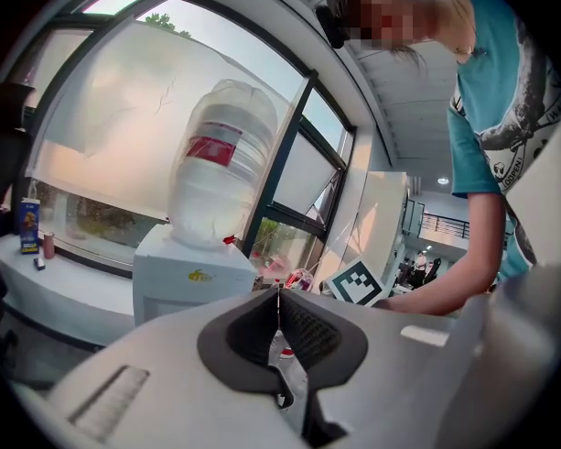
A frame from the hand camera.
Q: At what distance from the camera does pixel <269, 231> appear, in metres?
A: approximately 1.32 metres
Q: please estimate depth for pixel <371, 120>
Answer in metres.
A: approximately 1.31 metres
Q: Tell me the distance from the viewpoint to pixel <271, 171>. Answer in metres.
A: approximately 0.92 metres
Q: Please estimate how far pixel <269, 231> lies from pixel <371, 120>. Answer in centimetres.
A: approximately 184 centimetres
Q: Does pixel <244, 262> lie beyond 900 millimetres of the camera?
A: no
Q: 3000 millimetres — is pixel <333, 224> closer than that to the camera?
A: yes
